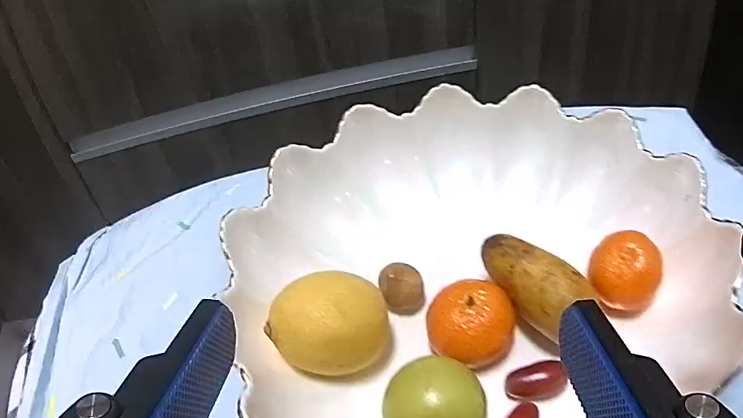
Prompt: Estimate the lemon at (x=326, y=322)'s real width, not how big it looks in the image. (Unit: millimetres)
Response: 61 millimetres

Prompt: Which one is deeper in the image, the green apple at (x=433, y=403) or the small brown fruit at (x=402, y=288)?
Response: the small brown fruit

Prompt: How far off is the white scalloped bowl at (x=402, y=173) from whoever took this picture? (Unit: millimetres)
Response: 339 millimetres

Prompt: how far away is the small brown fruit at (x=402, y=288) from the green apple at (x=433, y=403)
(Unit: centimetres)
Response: 8.4 centimetres

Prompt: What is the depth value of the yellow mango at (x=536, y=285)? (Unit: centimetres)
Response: 23.6 centimetres

